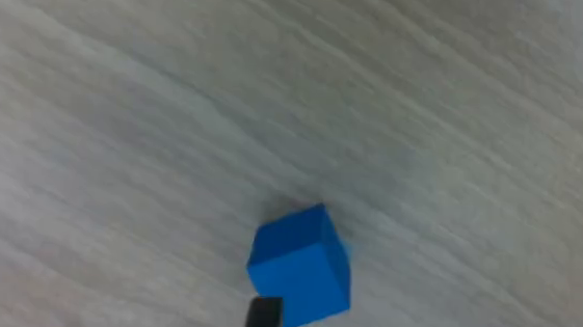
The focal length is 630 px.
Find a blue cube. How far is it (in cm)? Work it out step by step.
Location: (298, 262)
Edges: (281, 218), (317, 319)
Size in the image = √((317 - 281)² + (319 - 218)²) = 107 px
True size ≈ 3.5 cm
Depth = focal length · true size / size in the image = 630 · 3.5 / 107 = 20.6 cm
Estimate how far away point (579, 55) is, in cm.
20.0
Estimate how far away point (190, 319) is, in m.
0.23
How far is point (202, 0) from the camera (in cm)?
19.8
